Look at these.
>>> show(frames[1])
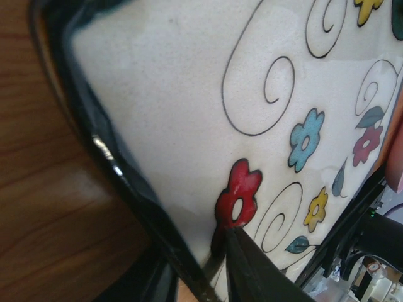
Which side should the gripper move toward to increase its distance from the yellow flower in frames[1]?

Left.

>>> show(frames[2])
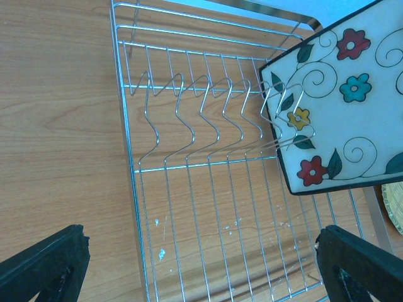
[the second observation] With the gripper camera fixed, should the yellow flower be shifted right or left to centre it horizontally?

Left.

